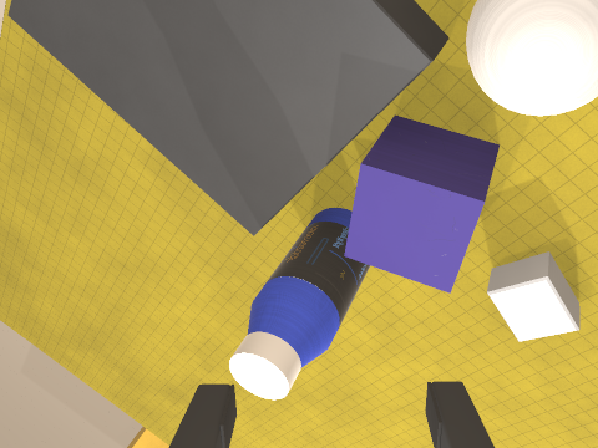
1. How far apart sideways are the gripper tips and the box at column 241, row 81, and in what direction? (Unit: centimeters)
The off-center distance of the box at column 241, row 81 from the gripper centerline is 4.0 centimeters to the left.
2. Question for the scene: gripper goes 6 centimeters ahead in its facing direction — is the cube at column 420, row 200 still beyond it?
yes
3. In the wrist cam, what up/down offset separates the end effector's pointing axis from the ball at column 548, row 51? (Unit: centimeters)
Measured in the wrist cam image, the ball at column 548, row 51's vertical distance from the end effector's aim line is 9.2 centimeters up.
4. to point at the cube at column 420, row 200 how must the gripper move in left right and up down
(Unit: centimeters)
The end effector points straight at the cube at column 420, row 200 after shifting 3.8 centimeters to the right and 3.1 centimeters up.
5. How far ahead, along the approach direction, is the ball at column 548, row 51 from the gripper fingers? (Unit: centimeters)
The ball at column 548, row 51 lies ahead of the gripper tips, along the gripper axis, by 5.0 centimeters.
